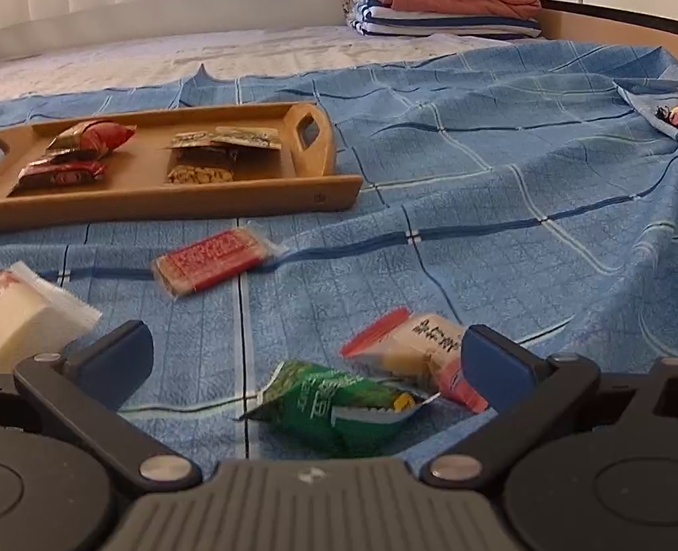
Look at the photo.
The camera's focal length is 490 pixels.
What's the camera depth reading for the spot at (453, 220)? Answer in a sentence.
I'd estimate 12.4 inches.

What's the camera depth reading for the green packet located at (339, 405)? Answer in a sentence.
I'd estimate 6.6 inches.

What's the camera depth reading for the spot at (56, 296)? Answer in a sentence.
I'd estimate 8.5 inches.

What's the camera depth reading for the spot at (69, 500)? Answer in a sentence.
I'd estimate 1.9 inches.

What's the camera depth reading for the spot at (297, 260)? Answer in a sentence.
I'd estimate 11.4 inches.

What's the camera depth reading for the spot at (534, 196)? Answer in a sentence.
I'd estimate 13.9 inches.

How far from the camera would you say the spot at (550, 320) is? Answer in a sentence.
It's roughly 9.4 inches from the lens.

